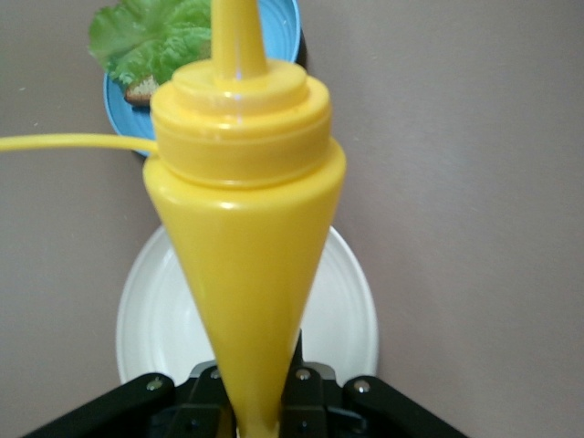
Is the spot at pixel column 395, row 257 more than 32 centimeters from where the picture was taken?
no
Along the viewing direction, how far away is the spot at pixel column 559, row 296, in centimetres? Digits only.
21.2
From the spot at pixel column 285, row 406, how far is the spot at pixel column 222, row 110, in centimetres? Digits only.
7.8
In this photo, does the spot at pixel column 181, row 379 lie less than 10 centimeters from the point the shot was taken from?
no
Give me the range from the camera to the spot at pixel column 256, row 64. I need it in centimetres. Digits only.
7.3
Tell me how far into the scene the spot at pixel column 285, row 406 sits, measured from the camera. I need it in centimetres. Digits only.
9.6
